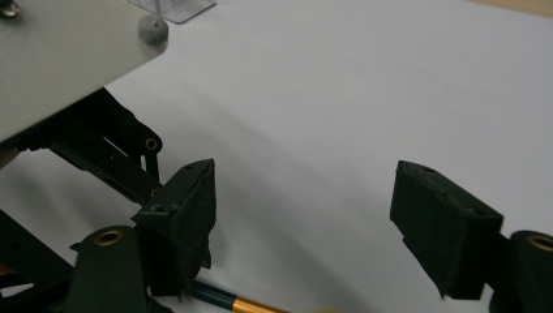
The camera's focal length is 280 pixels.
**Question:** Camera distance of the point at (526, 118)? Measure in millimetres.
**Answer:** 197 mm

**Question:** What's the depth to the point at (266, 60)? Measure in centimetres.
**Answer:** 26.4 cm

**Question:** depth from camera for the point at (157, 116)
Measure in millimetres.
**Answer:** 236 mm

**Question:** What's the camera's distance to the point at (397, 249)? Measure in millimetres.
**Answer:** 151 mm

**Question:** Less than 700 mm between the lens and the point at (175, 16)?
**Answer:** yes

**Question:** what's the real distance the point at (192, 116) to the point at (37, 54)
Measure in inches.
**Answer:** 5.7 in

